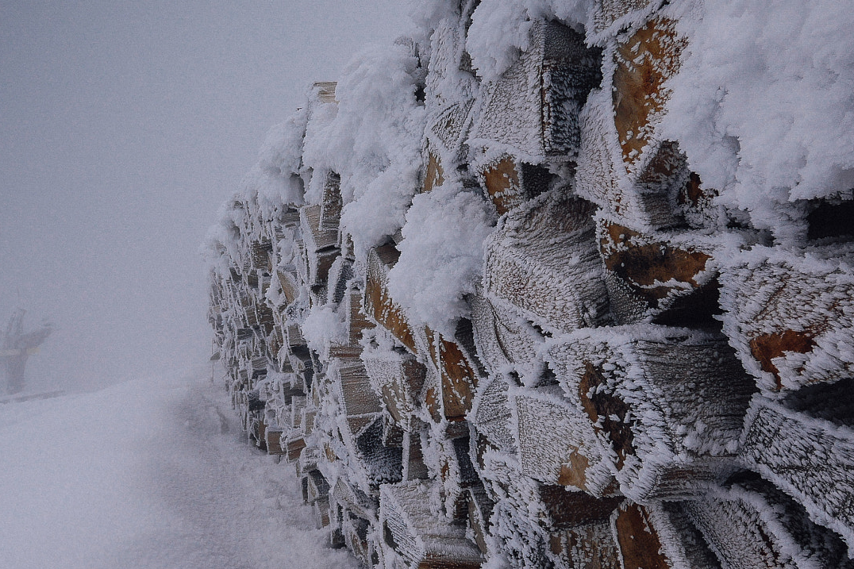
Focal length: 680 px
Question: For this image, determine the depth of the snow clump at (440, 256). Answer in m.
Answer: ~0.762 m

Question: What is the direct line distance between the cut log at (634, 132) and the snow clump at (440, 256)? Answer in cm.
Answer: ~28.4 cm

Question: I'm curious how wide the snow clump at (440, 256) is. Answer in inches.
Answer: ~3.8 in

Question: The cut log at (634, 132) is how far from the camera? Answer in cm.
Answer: ~52.7 cm

